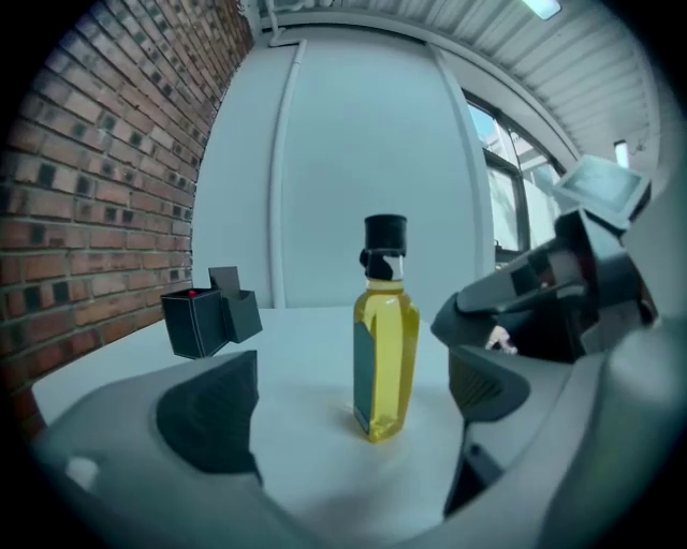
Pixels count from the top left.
1. Hey, how wide's the black cap?
Options: 1.4 centimeters | 2.8 centimeters
2.8 centimeters
2. what is distance of the black cap to the camera
Options: 6.1 centimeters | 20.0 centimeters | 11.0 centimeters | 36.2 centimeters
11.0 centimeters
